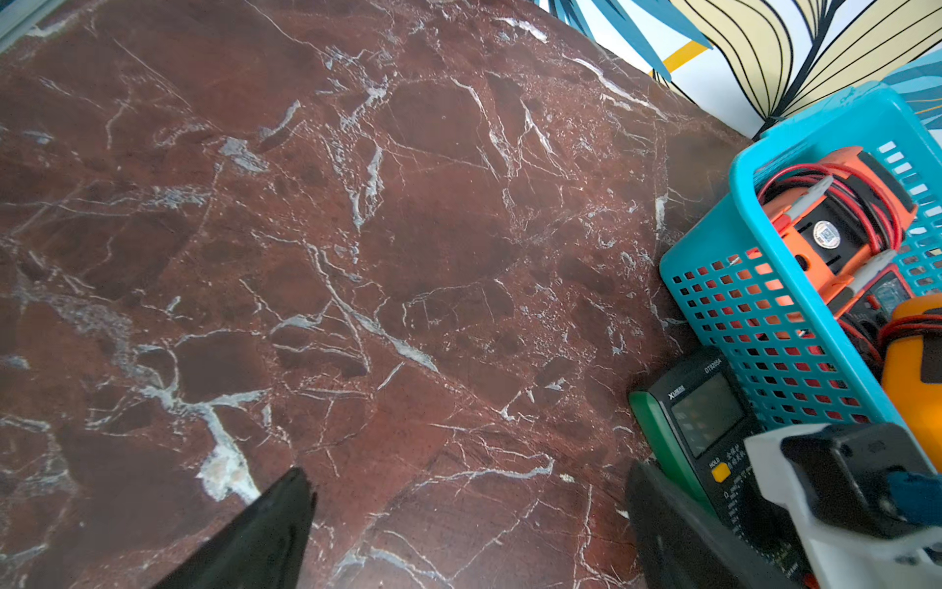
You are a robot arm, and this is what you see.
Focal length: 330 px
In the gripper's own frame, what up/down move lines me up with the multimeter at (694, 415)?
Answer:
9.2 centimeters down
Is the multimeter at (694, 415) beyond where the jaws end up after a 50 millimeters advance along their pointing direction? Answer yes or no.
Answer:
yes
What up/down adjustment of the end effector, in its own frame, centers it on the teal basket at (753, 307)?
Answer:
2.1 centimeters down
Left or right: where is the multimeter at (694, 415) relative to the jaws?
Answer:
right
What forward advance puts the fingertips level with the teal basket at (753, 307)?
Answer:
approx. 13.1 centimeters
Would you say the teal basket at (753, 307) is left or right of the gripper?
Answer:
right
